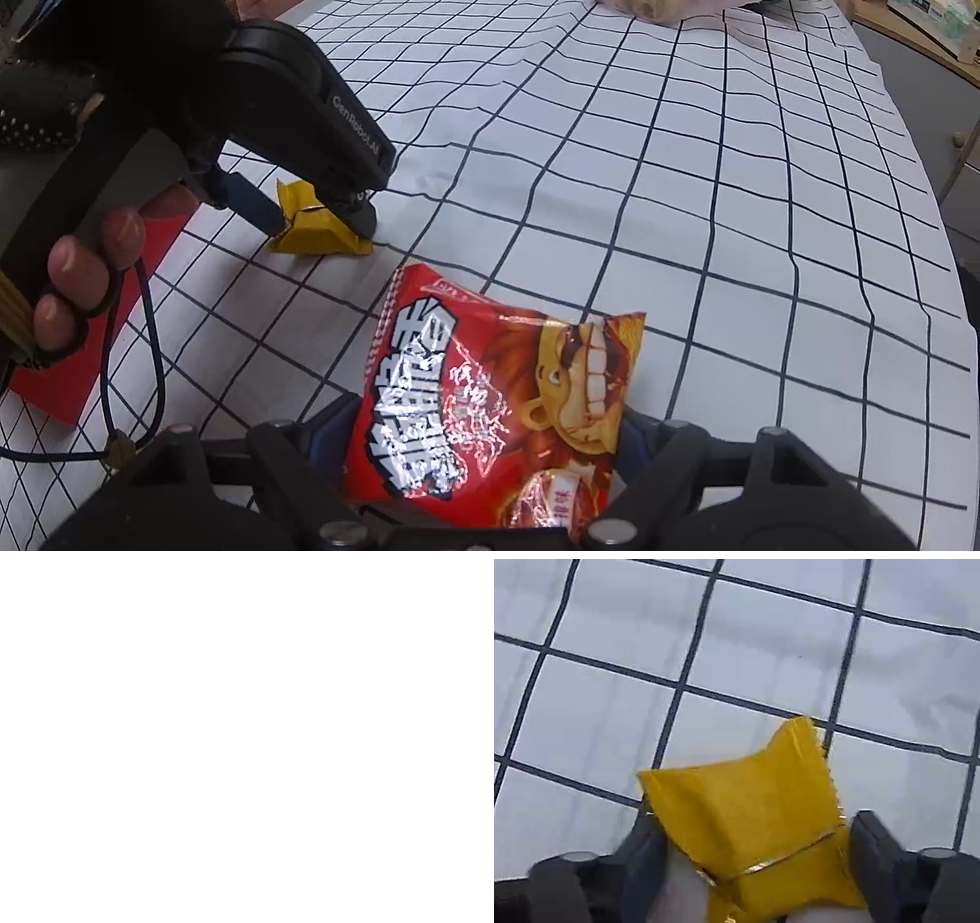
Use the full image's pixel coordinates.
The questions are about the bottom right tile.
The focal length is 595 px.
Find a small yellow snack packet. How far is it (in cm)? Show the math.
Location: (757, 817)
Endpoints: (729, 760), (784, 916)
Size in the image = sqrt((784 - 729)^2 + (916 - 760)^2) = 165 px
Physical size ≈ 4.5 cm
Distance from the camera = focal length * physical size / size in the image = 595 * 4.5 / 165 = 16.2 cm
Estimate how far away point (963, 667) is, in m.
0.182
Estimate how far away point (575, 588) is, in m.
0.192
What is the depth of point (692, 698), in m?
0.181
